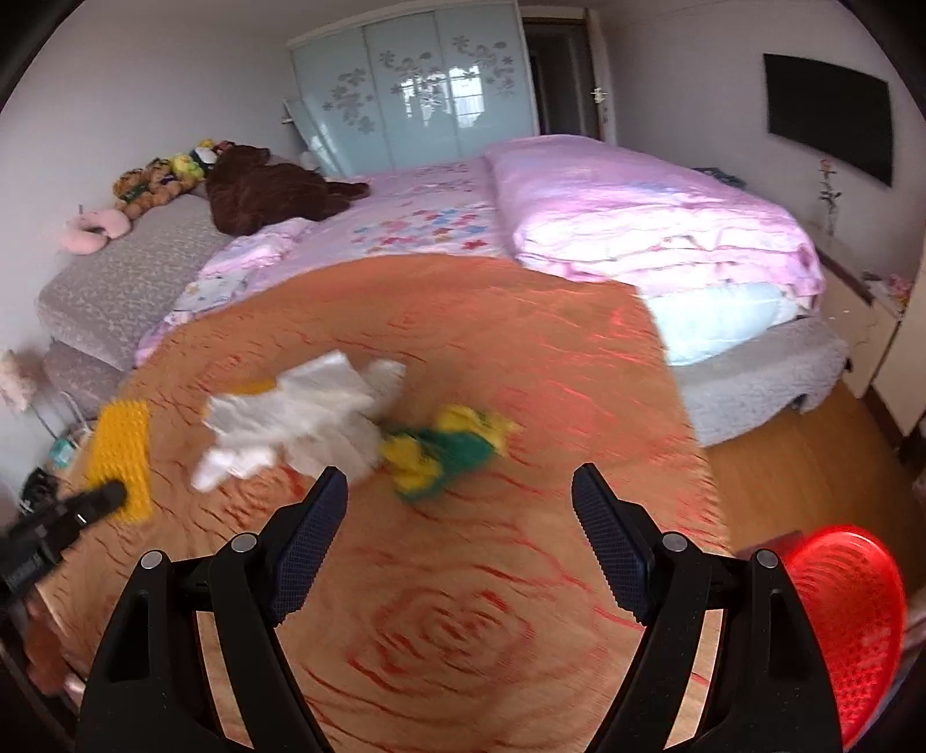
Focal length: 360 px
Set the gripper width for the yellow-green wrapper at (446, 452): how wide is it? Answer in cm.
around 3.2 centimetres
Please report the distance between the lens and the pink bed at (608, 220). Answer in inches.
around 22.1 inches
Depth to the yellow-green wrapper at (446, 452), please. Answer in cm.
around 16.6 centimetres
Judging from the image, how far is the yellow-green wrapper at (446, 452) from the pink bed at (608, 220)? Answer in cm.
around 58.0 centimetres
